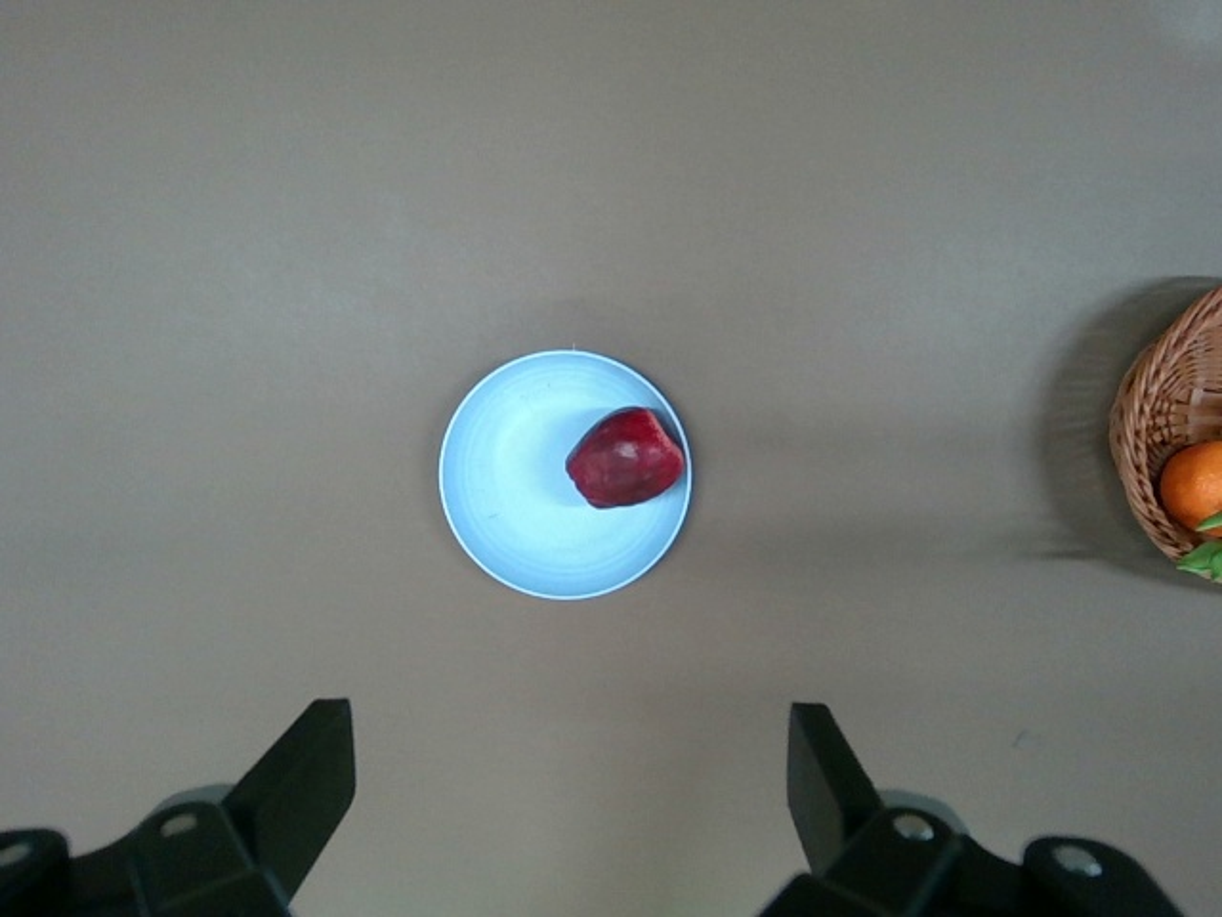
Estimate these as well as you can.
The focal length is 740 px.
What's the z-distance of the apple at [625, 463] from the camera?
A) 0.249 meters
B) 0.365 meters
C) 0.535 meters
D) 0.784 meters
C
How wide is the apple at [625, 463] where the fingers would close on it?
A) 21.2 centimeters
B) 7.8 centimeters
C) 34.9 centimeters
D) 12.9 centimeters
B
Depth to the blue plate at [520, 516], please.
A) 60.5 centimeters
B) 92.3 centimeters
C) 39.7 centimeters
A
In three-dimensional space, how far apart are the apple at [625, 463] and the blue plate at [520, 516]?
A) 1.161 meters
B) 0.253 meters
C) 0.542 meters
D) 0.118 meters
D
